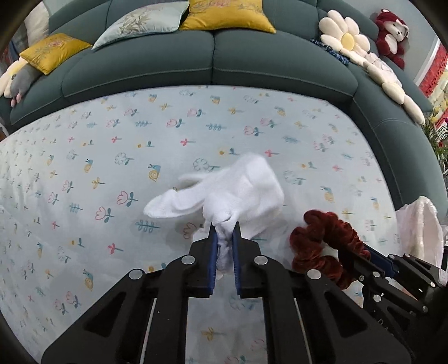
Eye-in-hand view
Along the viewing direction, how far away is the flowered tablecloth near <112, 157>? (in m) 0.173 m.
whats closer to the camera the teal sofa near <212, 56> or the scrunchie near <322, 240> The scrunchie is nearer.
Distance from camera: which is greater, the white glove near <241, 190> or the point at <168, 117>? The point at <168, 117> is the farther one.
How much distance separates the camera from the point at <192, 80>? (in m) Approximately 0.560 m.
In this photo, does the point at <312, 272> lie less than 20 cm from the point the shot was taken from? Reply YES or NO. YES
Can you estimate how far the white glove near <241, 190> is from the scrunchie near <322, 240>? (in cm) Just about 8.9 cm.
